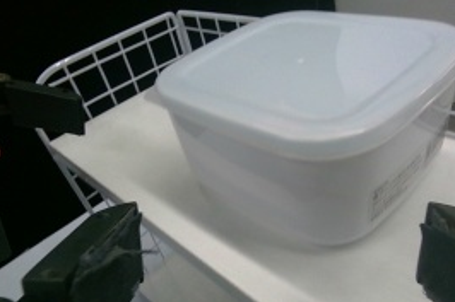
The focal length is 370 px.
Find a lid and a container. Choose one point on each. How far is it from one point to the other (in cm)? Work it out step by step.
Lid: pixel (317, 79), depth ≈ 15.6 cm
Container: pixel (307, 101), depth ≈ 14.5 cm
Offset across the image ≈ 1.4 cm
Depth offset = 15.6 - 14.5 = 1.1 cm
Straight-line distance = √(offset across the image² + depth offset²) = √(1.4² + 1.1²) = 1.8 cm
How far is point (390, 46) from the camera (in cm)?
16.7
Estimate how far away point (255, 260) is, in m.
0.17
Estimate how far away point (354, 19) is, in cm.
19.7
